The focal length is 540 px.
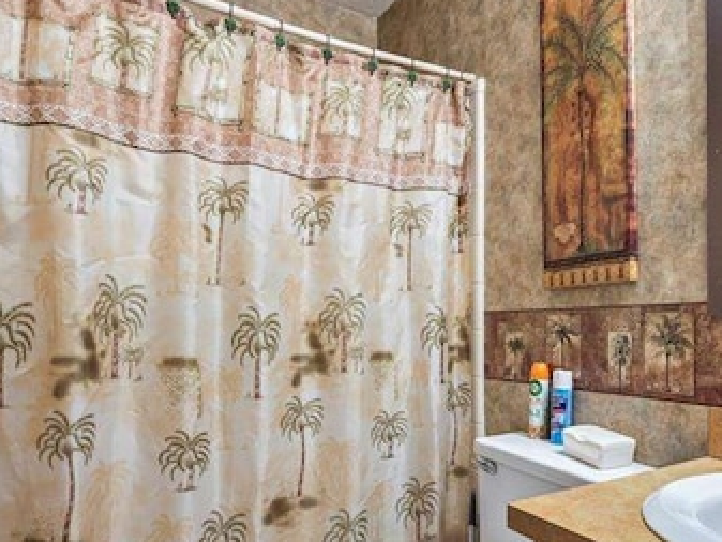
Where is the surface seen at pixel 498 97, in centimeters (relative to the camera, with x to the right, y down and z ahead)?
(47, -56, 182)

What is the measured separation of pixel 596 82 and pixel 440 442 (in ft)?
3.83

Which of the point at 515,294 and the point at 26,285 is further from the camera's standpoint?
the point at 515,294

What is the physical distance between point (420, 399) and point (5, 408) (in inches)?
42.8

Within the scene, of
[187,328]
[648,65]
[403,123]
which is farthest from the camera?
[403,123]

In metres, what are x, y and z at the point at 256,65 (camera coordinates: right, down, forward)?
(-0.27, -0.56, 1.65)

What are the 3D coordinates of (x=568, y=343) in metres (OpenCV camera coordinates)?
(0.59, 0.21, 1.44)

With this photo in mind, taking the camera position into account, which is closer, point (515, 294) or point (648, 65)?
point (648, 65)

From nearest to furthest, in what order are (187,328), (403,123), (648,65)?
(648,65), (187,328), (403,123)

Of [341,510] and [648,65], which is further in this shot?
[341,510]

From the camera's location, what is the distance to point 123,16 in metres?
1.54

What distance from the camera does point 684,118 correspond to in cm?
117

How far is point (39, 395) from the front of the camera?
138cm

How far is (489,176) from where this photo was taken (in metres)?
1.85

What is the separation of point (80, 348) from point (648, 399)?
1372mm

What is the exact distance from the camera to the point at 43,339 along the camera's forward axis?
1.40 metres

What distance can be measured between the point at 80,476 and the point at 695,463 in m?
1.41

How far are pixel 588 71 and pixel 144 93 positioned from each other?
115 centimetres

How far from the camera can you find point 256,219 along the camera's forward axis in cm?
160

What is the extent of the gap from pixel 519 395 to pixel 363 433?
505 mm

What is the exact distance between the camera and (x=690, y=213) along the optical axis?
1.13 m

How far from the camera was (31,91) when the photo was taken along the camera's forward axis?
145 centimetres

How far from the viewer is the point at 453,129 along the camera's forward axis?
186 cm
